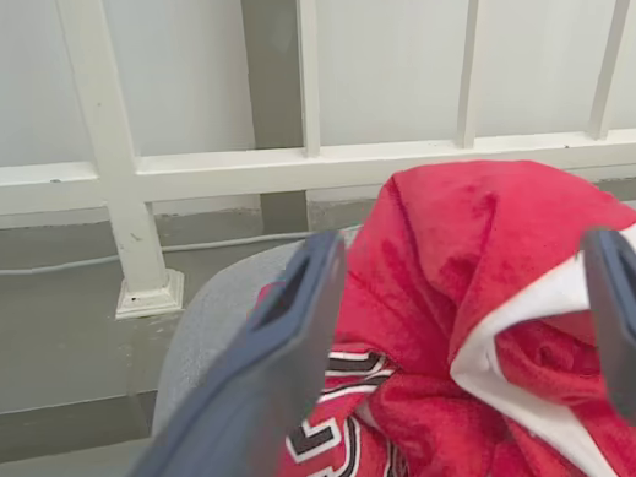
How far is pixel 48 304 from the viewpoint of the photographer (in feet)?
2.423

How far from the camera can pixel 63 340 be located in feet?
2.286

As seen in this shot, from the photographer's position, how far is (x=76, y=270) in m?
0.783

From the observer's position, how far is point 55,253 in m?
0.806

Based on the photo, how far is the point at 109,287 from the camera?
2.486ft

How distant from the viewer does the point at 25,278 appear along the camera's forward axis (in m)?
0.773
